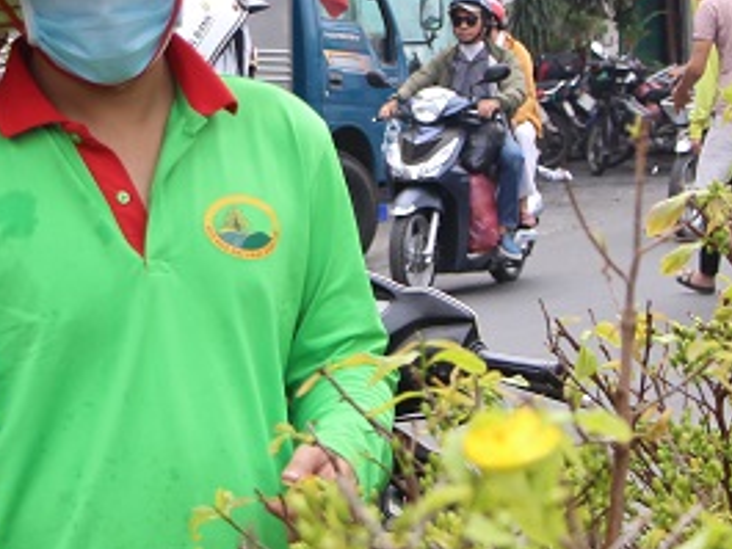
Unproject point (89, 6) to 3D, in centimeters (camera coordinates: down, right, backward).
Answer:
(-29, -30, -243)

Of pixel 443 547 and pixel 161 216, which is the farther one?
pixel 161 216

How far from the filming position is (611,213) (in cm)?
1559

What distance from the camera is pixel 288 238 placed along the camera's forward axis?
2456mm

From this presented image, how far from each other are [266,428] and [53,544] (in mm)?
261

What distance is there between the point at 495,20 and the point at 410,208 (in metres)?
1.26

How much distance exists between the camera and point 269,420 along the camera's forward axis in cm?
242

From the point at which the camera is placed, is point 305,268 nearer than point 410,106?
Yes

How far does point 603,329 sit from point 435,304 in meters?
2.31

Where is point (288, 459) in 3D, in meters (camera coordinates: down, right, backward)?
(0.21, -0.09, -2.49)

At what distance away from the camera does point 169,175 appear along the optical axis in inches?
95.0

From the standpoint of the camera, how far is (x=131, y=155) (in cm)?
247

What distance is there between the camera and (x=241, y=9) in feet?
31.2

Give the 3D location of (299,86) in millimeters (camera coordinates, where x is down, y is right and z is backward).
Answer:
(-1005, -355, -11870)

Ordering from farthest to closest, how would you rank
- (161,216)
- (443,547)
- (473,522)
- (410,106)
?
(410,106)
(161,216)
(443,547)
(473,522)

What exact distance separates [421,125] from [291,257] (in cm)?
872

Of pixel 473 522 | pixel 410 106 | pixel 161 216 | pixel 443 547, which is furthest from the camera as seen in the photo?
pixel 410 106

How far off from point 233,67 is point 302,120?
7.25m

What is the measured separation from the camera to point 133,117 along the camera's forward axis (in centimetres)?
249

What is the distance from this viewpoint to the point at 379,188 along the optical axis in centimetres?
1378

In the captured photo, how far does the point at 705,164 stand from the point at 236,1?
2121mm

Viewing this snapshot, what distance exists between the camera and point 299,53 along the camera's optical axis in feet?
39.0
